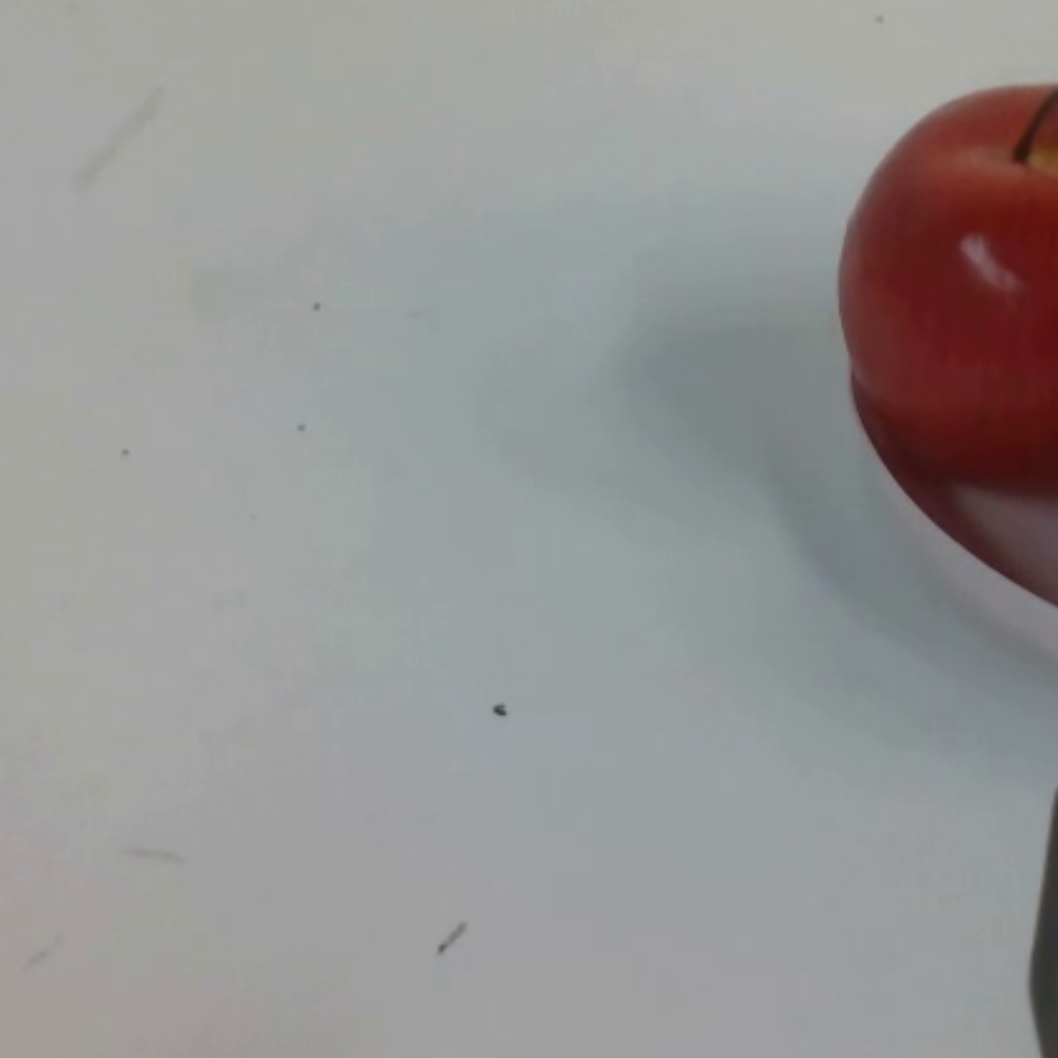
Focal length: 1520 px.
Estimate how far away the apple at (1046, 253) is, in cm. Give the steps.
Physical size ≈ 7.8 cm
Edge pixels: (1046, 89), (1046, 487)
Apparent size = 487 − 89 = 398 px
Distance from the camera = focal length × physical size ÷ apparent size = 1520 × 7.8 ÷ 398 = 29.8 cm
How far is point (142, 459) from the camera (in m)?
0.359
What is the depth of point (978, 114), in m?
0.306
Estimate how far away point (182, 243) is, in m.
0.432
